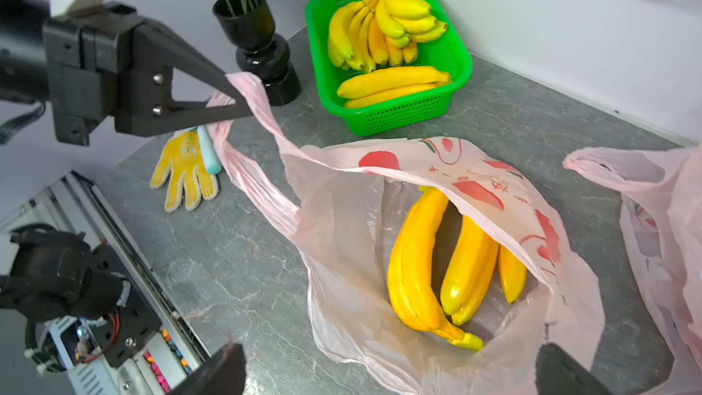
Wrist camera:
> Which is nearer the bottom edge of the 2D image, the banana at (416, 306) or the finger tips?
the finger tips
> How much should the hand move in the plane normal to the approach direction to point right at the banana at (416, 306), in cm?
3.1 cm to the right, then 17.0 cm down
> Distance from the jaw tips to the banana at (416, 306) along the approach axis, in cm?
approximately 18.6 cm
